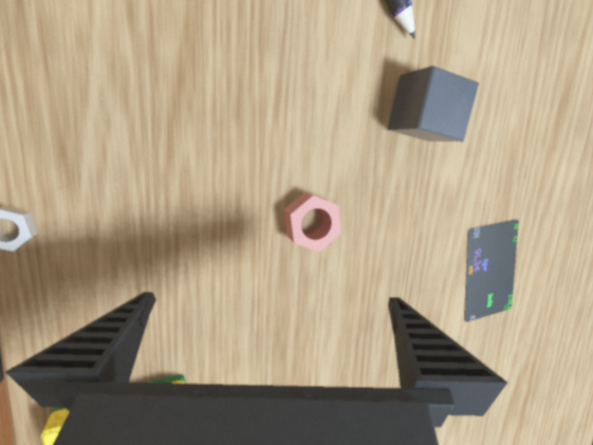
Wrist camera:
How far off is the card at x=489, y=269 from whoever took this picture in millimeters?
300
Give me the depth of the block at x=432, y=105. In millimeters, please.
210
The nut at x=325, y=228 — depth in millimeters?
236
